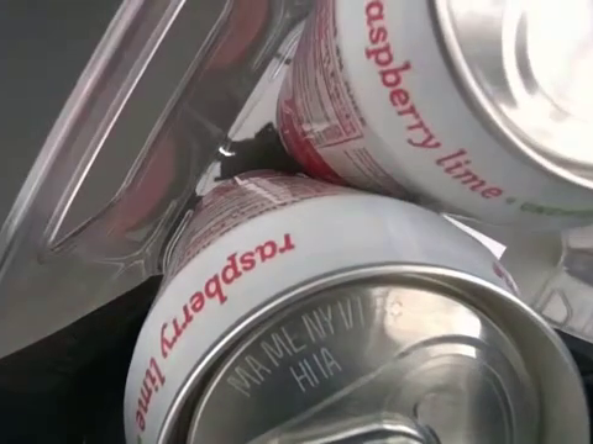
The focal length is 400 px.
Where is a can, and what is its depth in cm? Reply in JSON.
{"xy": [336, 312], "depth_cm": 5.5}
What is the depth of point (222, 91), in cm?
15.0
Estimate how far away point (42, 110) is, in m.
0.150
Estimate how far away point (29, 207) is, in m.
0.153
